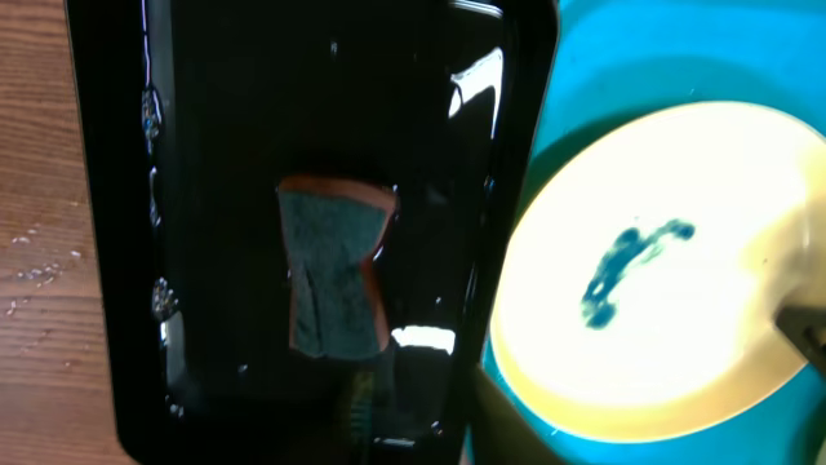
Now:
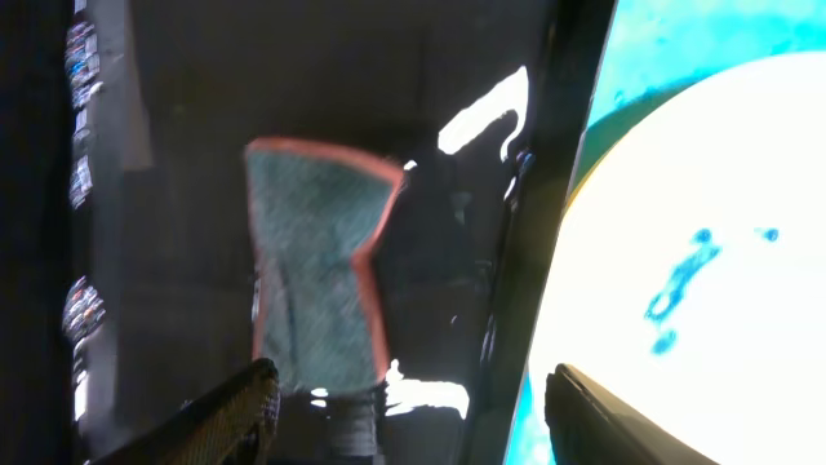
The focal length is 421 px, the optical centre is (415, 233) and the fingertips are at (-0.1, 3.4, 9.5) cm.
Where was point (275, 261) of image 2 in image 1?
[303, 268]
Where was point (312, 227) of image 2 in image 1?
[329, 247]
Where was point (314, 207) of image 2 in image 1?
[329, 232]
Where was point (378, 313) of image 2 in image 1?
[380, 300]
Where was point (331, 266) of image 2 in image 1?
[342, 273]
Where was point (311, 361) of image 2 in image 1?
[331, 338]
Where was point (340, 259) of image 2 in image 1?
[349, 267]
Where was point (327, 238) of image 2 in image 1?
[339, 253]
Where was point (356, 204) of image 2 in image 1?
[360, 228]
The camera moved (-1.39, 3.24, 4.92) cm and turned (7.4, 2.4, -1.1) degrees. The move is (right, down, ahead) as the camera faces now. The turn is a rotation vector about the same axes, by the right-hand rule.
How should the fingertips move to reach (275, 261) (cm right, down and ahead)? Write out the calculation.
In image 1: (303, 268)
Lens distortion: small
With the camera's turn undone = (303, 268) rotated by (-7.4, -2.4, 1.1) degrees = (280, 322)
Parallax in y = 322 - 261 = 61 px
Pixels from centre = 322 - 233 = 89 px
Depth = (focal length * move down - pixels from centre * move ahead) / parallax = (421 * 3.24 - 89 * 4.92) / 61 = (1364.04 - 437.88) / 61 = 926.16 / 61 = 15.2 cm
Right of the camera = (x - centre x) * depth / focal length = (275 - 415) * 15.2 / 421 = -5.1 cm
Down from the camera = (y - centre y) * depth / focal length = (261 - 233) * 15.2 / 421 = 1.0 cm
Offset = (right, down, depth) - fingertips = (-5.1, 1.0, 15.2) - (-0.1, 3.4, 9.5) = (-5.0, -2.4, 5.7) cm
Between the fingers? no
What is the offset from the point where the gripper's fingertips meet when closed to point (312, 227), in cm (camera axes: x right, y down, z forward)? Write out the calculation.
In image 1: (329, 247)
Lens distortion: small
With the camera's turn undone = (329, 247) rotated by (-7.4, -2.4, 1.1) degrees = (308, 301)
Parallax in y = 301 - 227 = 74 px
Pixels from centre = 301 - 233 = 68 px
Depth = (focal length * move down - pixels from centre * move ahead) / parallax = (421 * 3.24 - 68 * 4.92) / 74 = (1364.04 - 334.56) / 74 = 1029.48 / 74 = 13.9 cm
Right of the camera = (x - centre x) * depth / focal length = (312 - 415) * 13.9 / 421 = -3.4 cm
Down from the camera = (y - centre y) * depth / focal length = (227 - 233) * 13.9 / 421 = -0.2 cm
Offset = (right, down, depth) - fingertips = (-3.4, -0.2, 13.9) - (-0.1, 3.4, 9.5) = (-3.3, -3.6, 4.4) cm
Between the fingers? no
